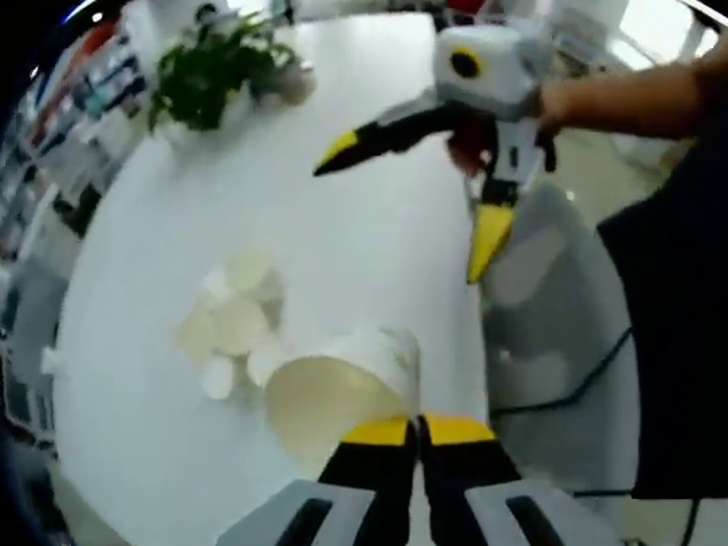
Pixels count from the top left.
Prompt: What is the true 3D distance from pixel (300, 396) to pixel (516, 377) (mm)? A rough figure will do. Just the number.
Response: 318

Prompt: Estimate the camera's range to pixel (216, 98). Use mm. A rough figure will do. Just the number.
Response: 531

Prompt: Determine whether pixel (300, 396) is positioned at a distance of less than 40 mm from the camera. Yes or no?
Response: no

